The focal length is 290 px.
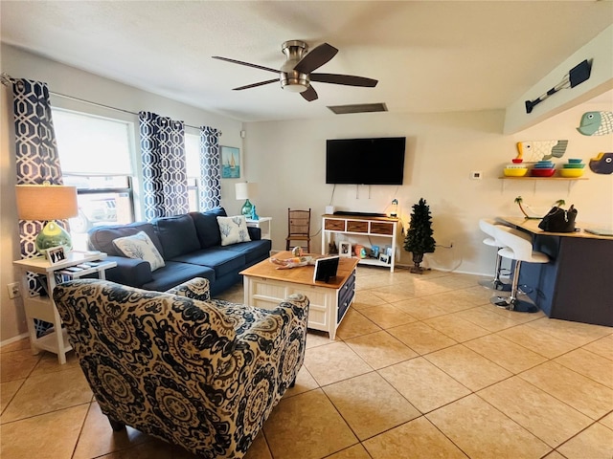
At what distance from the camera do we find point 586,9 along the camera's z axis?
1.72 meters

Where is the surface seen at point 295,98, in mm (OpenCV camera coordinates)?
(-143, -1705, 3725)

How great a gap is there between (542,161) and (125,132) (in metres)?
5.38

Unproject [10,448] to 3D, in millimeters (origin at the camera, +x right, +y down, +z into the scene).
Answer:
(-1507, 1118, 1463)

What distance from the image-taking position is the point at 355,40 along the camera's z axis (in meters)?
2.17

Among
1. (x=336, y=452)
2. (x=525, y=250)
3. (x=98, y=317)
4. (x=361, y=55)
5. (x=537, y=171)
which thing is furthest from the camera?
(x=537, y=171)

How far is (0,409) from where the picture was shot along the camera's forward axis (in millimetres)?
1715

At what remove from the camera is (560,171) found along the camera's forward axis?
3861 millimetres

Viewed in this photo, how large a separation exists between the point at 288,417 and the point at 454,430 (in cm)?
93

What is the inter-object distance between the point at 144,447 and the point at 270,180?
4.43m

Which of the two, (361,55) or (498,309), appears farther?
(498,309)

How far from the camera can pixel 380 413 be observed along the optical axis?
1721 mm

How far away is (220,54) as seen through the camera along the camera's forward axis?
2445 millimetres

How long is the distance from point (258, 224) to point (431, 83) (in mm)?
2927

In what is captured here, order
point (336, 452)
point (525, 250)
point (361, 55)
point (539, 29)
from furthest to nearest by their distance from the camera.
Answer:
point (525, 250) > point (361, 55) > point (539, 29) > point (336, 452)

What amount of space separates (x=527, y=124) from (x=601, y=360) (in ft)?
8.40

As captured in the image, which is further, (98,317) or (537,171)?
(537,171)

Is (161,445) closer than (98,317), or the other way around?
(98,317)

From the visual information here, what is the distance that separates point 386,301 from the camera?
3.33m

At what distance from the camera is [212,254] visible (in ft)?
11.3

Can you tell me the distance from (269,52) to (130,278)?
222 centimetres

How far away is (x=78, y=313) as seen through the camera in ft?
3.86

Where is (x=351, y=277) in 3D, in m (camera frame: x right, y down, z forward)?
(0.47, 0.51, 3.01)
